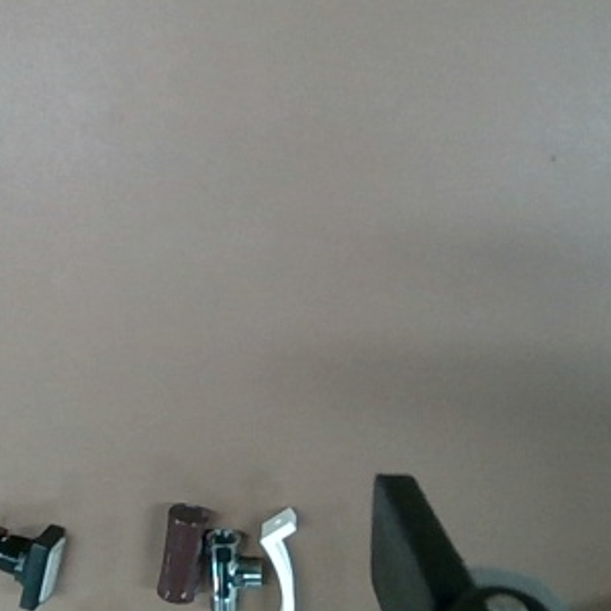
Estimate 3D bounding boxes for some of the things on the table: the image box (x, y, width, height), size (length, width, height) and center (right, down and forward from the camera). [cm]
- dark brown cylinder: [157, 503, 53, 100], [6.5, 2.9, 2.5], [-8.7, 17.3, 57.7] cm

